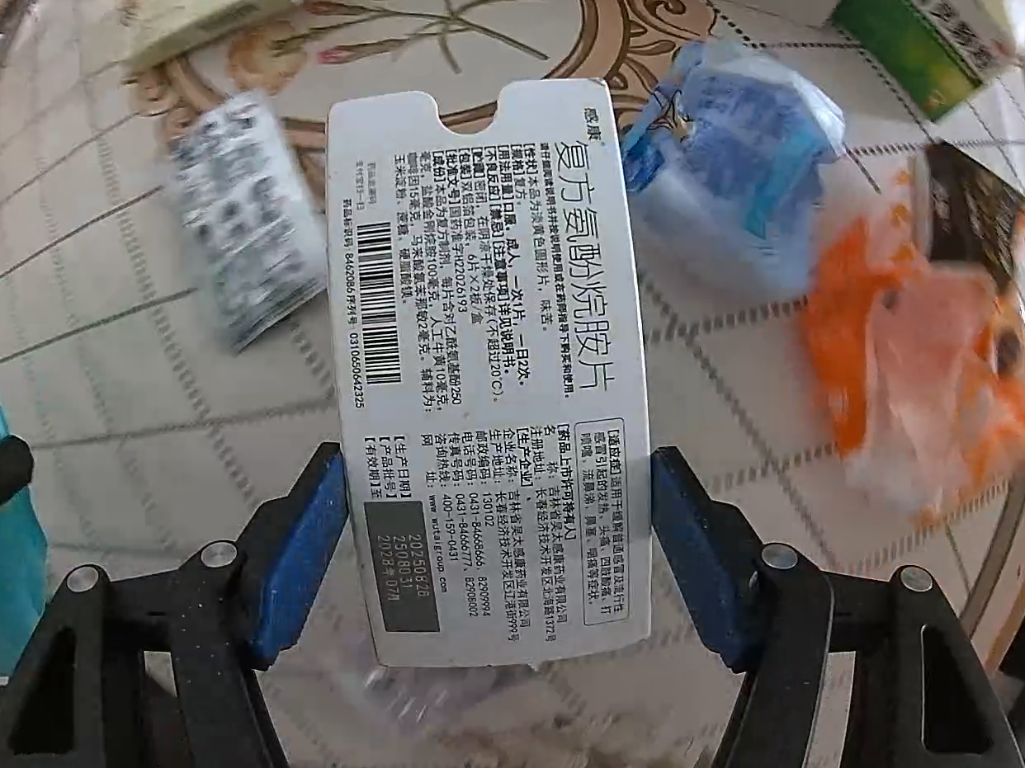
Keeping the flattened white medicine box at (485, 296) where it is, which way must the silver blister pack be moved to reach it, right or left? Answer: Right
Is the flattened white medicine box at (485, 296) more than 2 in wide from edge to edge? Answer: Yes
